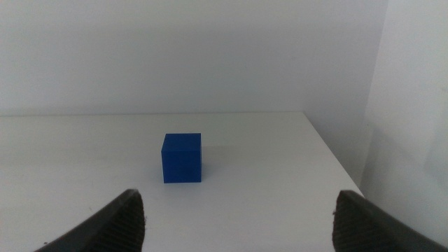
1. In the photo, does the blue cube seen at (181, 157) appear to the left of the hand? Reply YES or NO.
YES.
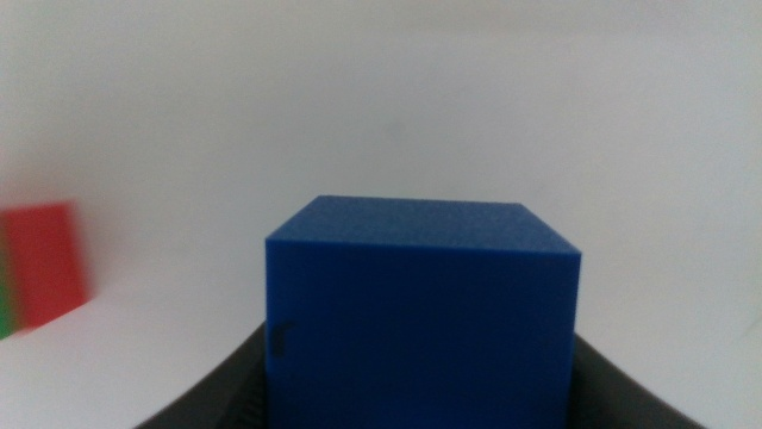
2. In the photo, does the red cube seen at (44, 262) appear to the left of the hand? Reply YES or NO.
YES.
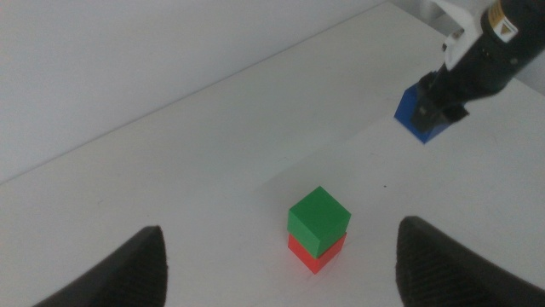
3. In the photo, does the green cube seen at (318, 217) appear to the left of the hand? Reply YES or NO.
NO.
